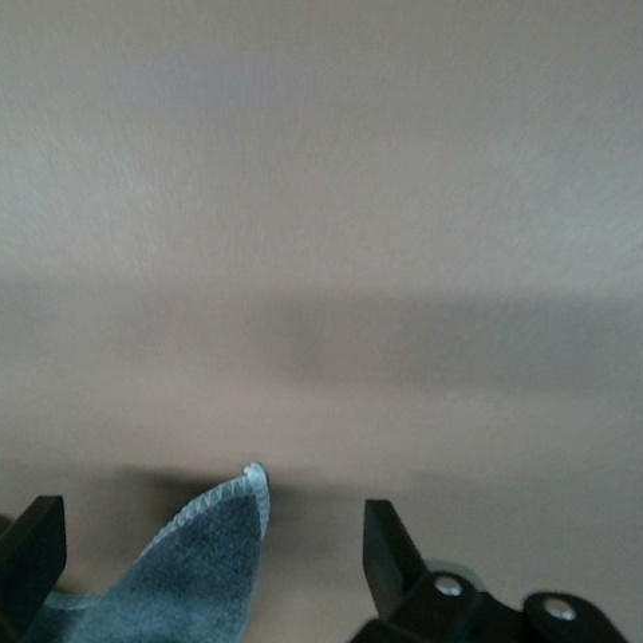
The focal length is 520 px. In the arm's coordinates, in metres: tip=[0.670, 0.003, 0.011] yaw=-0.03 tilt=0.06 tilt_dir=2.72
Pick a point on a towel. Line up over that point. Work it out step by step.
Towel: at (186, 590)
Spot straight below the gripper: (221, 504)
Gap right in the image ≈ -0.011 m
Gap up in the image ≈ -0.025 m
Image right, in the arm's axes = (cos(yaw), sin(yaw)) = (cos(-0.03), sin(-0.03)) = (1.000, -0.030)
Image up, in the arm's axes = (-sin(yaw), cos(yaw)) = (0.030, 1.000)
Move = gap right × image right + gap up × image up = -0.011 × (1.000, -0.030) + (-0.025) × (0.030, 1.000) = (-0.012, -0.025) m
Target = tip + move = (0.670, 0.003) + (-0.012, -0.025) = (0.658, -0.022) m
Length of the move = √((-0.012)² + (-0.025)²) = 0.028 m
Lined up before the move (within 0.02 m)? 0.028 ≥ 0.02, so no
